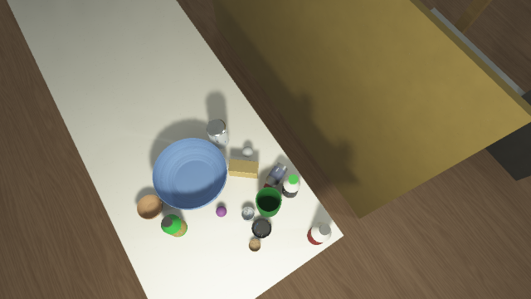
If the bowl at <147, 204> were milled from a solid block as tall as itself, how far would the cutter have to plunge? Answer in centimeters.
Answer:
4.1cm
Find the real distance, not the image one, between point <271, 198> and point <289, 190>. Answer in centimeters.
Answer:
12.0cm
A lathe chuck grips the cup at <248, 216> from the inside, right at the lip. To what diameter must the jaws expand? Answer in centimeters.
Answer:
4.1cm
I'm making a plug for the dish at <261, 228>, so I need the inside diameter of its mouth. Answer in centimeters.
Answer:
6.4cm
